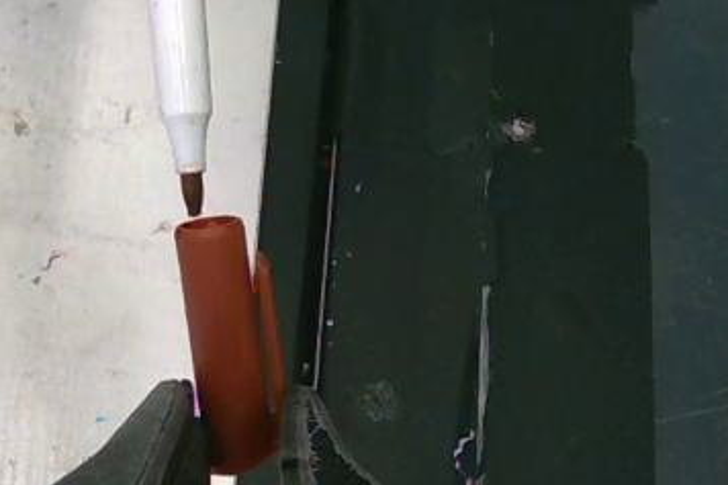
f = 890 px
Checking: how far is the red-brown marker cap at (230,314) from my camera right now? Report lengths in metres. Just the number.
0.14
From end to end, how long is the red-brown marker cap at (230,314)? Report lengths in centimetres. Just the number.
4
